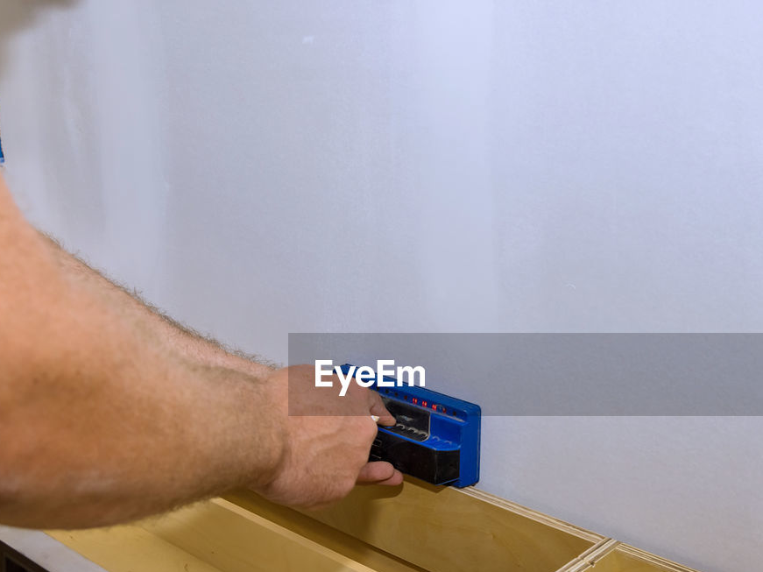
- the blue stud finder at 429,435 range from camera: 91.1 centimeters
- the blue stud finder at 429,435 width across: 7.4 centimeters
